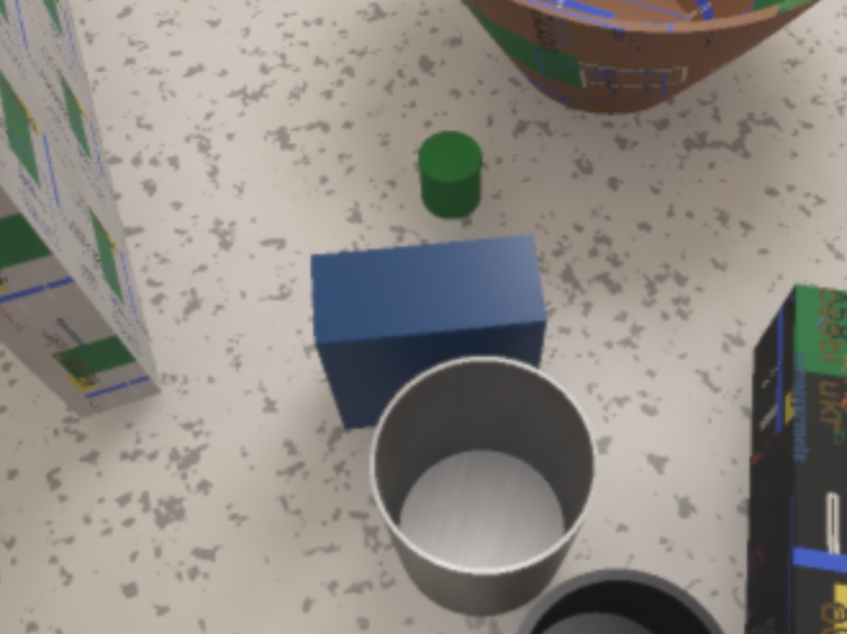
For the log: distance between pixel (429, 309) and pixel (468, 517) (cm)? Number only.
8.4
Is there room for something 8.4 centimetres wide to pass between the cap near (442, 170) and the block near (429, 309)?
No
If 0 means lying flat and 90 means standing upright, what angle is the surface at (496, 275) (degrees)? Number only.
0
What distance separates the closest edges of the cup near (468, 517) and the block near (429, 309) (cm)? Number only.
1.2
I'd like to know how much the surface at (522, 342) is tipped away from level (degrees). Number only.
90
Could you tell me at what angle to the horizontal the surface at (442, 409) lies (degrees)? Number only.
89
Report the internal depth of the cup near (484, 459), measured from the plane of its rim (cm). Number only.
7.3
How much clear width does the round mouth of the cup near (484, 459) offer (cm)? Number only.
6.2
